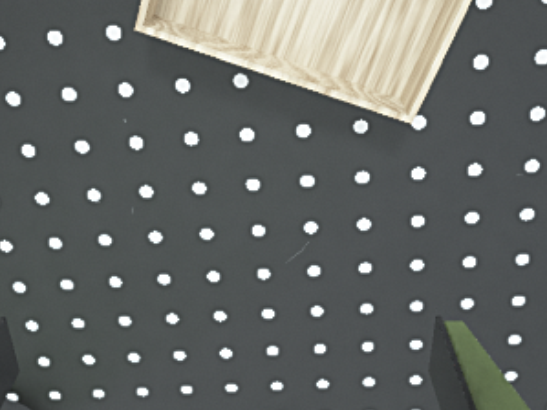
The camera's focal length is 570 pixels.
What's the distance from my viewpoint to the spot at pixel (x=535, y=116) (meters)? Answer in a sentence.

It's 0.367 m away.

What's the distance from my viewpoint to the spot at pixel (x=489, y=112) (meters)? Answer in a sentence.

It's 0.367 m away.

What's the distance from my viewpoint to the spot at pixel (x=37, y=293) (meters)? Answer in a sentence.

It's 0.453 m away.

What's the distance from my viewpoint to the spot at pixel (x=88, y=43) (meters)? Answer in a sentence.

It's 0.350 m away.

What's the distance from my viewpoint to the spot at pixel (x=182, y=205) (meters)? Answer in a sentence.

It's 0.409 m away.

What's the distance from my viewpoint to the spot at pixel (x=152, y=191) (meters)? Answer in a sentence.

It's 0.404 m away.

